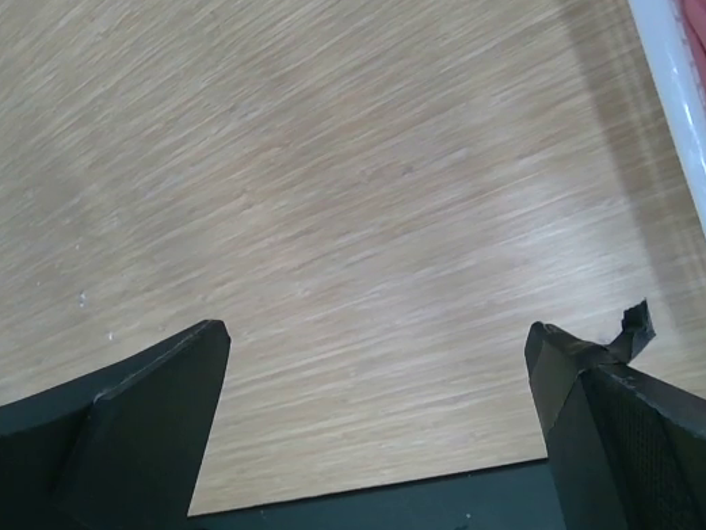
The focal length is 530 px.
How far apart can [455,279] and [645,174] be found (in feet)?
0.474

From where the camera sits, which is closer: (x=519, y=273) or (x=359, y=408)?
(x=519, y=273)

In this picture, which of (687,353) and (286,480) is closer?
(687,353)

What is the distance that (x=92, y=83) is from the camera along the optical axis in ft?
1.570

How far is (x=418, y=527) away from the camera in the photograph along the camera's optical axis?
1.520ft

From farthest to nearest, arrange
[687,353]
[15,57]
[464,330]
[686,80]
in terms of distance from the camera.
1. [15,57]
2. [464,330]
3. [687,353]
4. [686,80]

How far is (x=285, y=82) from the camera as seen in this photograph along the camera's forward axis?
40.4cm

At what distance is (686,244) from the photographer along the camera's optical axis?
1.058 ft

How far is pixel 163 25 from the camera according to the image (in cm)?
43.4

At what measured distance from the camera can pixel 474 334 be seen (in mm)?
396

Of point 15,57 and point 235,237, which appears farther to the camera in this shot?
point 15,57

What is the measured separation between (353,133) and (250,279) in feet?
0.523

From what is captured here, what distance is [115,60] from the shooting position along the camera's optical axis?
1.515 feet

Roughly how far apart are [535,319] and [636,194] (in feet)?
0.354

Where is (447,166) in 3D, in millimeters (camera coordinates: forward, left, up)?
(371, -67, 69)

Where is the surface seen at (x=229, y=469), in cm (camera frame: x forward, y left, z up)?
(54.1, 12.5, -20.8)

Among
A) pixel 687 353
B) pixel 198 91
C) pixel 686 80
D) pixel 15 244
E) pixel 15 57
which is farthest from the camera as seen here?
pixel 15 244

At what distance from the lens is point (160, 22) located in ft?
1.425

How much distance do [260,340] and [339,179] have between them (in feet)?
0.550

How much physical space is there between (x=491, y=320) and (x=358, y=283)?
0.108 m

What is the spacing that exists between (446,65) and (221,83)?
182 millimetres

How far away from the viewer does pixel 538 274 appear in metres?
0.366

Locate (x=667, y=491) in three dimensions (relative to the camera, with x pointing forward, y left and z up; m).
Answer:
(0.075, -0.047, -0.034)
